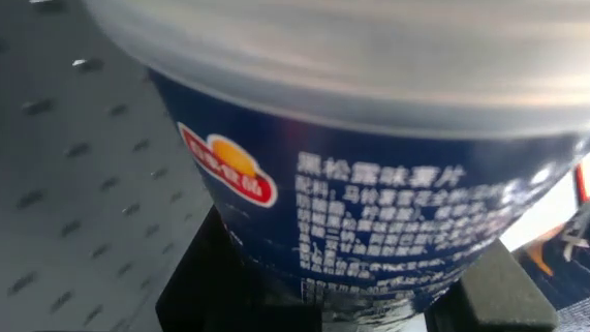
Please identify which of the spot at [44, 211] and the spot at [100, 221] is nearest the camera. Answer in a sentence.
The spot at [44, 211] sits closer.
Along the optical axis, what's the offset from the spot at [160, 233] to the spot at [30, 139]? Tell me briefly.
Around -89 millimetres, I think.
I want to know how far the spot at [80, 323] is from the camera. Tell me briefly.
About 168 millimetres.
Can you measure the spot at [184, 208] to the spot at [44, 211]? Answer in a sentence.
I'd say 94 millimetres.
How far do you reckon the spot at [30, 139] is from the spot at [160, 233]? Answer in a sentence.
I'd say 103 millimetres.
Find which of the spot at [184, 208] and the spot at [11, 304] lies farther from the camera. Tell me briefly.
Looks like the spot at [184, 208].
